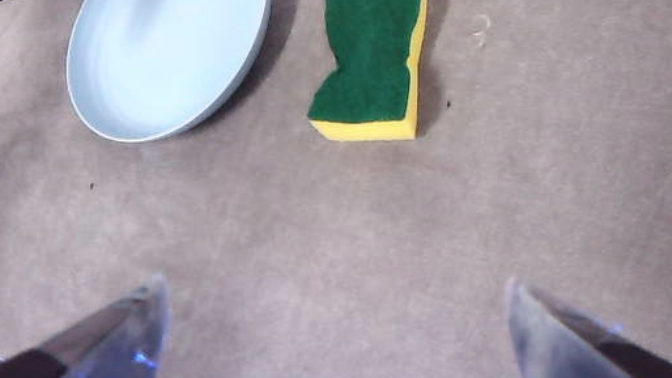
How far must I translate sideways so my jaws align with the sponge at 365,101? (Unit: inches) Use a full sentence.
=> In the left-right direction, the sponge at 365,101 is displaced from the claw by 0.6 in right.
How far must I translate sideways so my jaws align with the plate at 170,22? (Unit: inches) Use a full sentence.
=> In the left-right direction, the plate at 170,22 is displaced from the claw by 5.4 in left.
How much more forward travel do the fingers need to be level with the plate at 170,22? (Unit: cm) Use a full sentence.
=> Depth-wise, along the approach, the plate at 170,22 lies in front of the fingers by 38.5 cm.
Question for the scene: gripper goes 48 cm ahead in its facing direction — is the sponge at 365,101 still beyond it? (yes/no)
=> no
